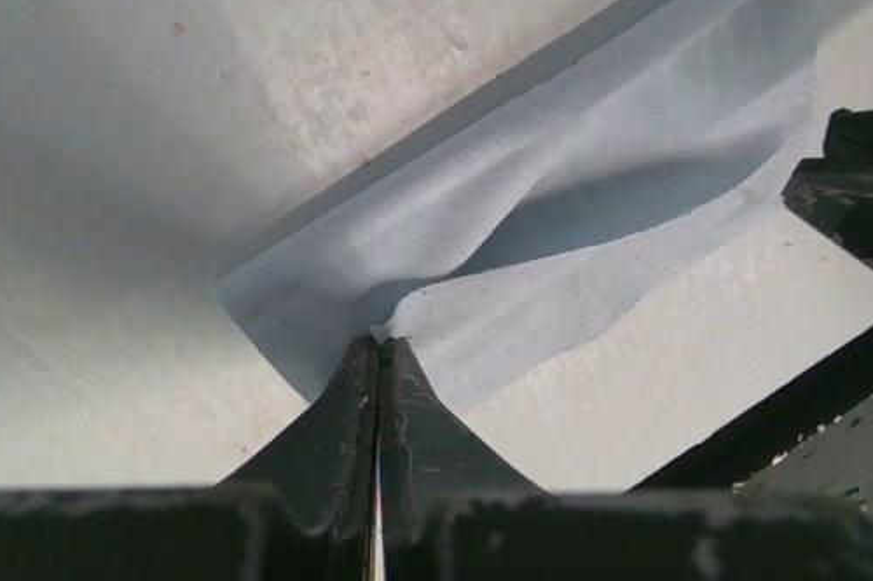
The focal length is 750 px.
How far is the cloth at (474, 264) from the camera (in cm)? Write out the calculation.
True span: about 13.5 cm
Opposite edges: (289, 380), (812, 55)
Span in pixels = sqrt((812 - 289)^2 + (380 - 55)^2) = 616 px
Distance = focal length * true span / span in pixels = 750 * 13.5 / 616 = 16.4 cm
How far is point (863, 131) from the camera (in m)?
0.145
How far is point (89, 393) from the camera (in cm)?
13.9
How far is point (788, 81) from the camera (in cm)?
16.7
